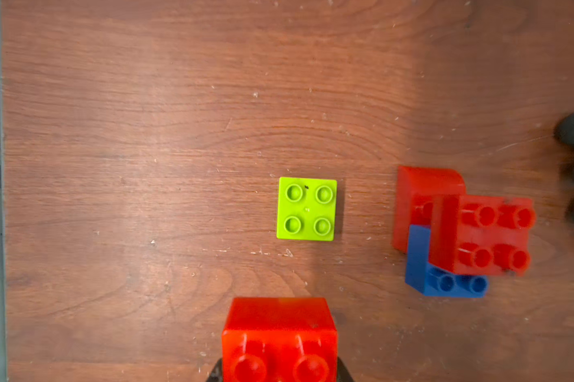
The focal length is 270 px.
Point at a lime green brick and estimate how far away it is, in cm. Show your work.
Location: (305, 208)
Edge pixels: (277, 207), (335, 211)
Size in the image = √((335 − 277)² + (211 − 207)²) = 58 px
Real size ≈ 3.2 cm
Distance from the camera = focal length × real size ÷ size in the image = 270 × 3.2 ÷ 58 = 14.9 cm
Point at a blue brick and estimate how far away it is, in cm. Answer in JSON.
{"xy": [417, 254], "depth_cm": 14.2}
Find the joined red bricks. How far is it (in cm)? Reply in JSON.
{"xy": [486, 232], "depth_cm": 11.6}
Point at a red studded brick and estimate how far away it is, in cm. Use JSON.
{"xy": [279, 350], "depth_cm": 7.5}
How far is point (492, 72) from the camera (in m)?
0.162
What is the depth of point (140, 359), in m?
0.175
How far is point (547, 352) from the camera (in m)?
0.186
